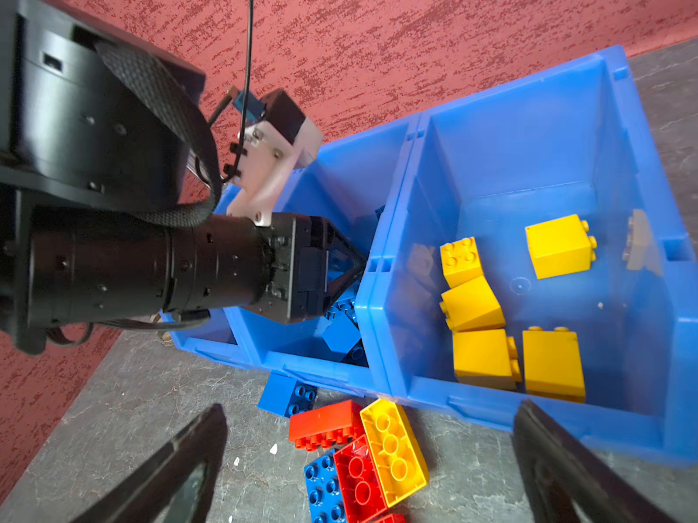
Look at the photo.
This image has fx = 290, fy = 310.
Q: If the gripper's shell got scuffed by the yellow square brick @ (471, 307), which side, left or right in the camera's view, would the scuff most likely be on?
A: right
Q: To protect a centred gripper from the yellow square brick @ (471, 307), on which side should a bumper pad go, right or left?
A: right
